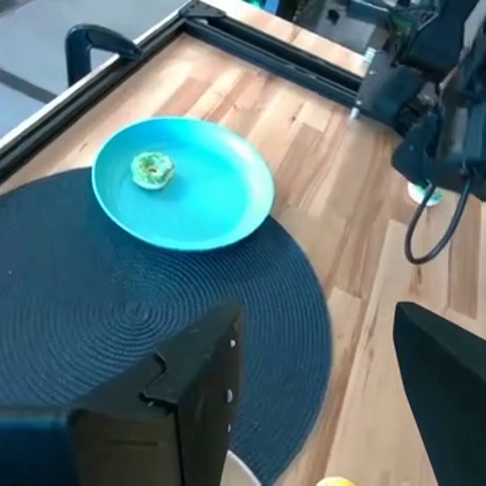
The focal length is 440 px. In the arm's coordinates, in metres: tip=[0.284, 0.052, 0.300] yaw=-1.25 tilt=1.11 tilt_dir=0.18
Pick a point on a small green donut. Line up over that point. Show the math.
Small green donut: pixel (153, 168)
Going straight down, the gripper lands: below the picture
Error right in the picture: about -0.104 m
Error up in the picture: about 0.353 m
Picture right, in the arm's axes = (cos(yaw), sin(yaw)) = (cos(-1.25), sin(-1.25)) = (0.315, -0.949)
Picture up, in the arm's axes = (-sin(yaw), cos(yaw)) = (0.949, 0.315)
Move = error right * picture right + error up * picture up = -0.104 * (0.315, -0.949) + 0.353 * (0.949, 0.315) = (0.302, 0.210) m
Goal = tip + move = (0.284, 0.052) + (0.302, 0.210) = (0.586, 0.262) m
Distance to move = sqrt(0.302^2 + 0.210^2) = 0.368 m
Lined up to begin with (within 0.02 m)? 0.368 >= 0.02, so no
